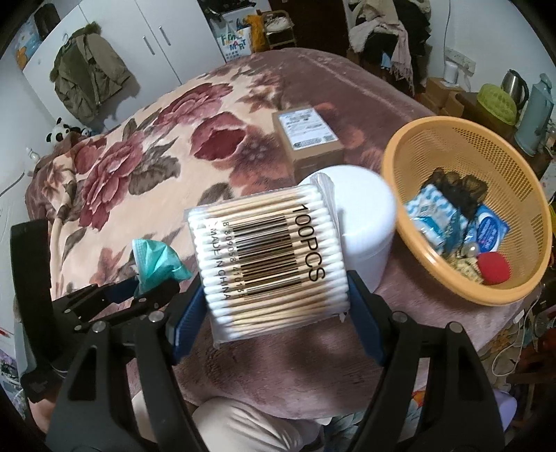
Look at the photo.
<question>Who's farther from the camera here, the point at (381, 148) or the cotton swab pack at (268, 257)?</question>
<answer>The point at (381, 148)</answer>
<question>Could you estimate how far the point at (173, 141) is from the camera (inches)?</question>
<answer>24.3 in</answer>
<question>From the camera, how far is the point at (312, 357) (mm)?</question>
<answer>223 mm</answer>
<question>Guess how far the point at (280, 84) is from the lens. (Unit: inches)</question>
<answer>23.1 in</answer>
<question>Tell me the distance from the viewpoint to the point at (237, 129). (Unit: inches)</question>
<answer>20.3 in</answer>
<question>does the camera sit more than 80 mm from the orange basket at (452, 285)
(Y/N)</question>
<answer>Y</answer>
